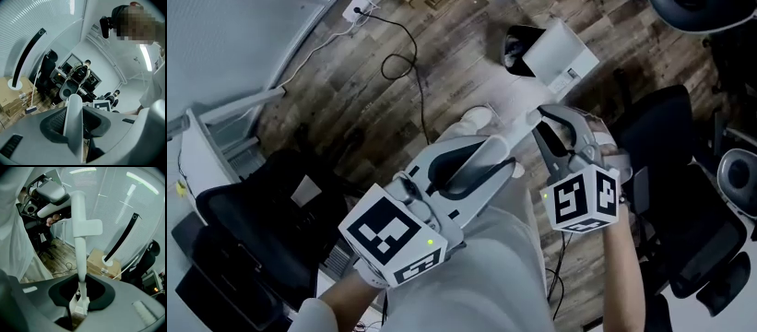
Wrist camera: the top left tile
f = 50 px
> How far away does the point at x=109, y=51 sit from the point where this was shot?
2.049 metres
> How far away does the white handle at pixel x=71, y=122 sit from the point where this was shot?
0.071 metres
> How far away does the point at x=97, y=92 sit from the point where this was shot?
2.702 metres
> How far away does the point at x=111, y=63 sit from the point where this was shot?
2.339 metres
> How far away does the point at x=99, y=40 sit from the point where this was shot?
1.871 metres
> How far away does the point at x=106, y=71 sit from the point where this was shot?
2.603 metres
